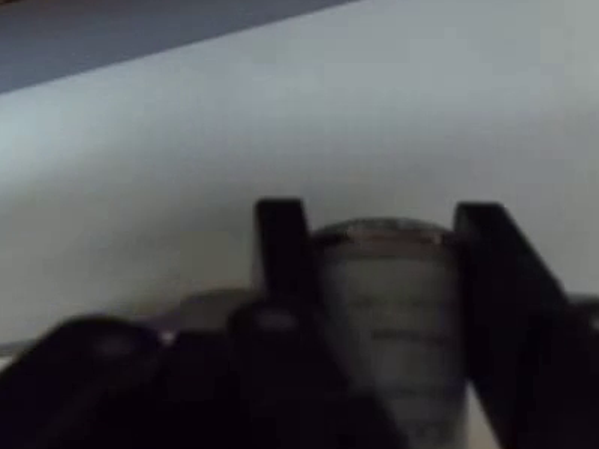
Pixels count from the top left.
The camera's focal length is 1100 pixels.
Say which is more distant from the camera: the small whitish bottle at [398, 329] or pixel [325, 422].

The small whitish bottle at [398, 329].

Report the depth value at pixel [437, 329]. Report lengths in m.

0.162 metres.

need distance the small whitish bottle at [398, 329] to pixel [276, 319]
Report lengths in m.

0.036 metres.

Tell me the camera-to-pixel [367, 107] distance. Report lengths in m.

0.335 metres.

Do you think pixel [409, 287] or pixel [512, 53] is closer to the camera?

Pixel [409, 287].

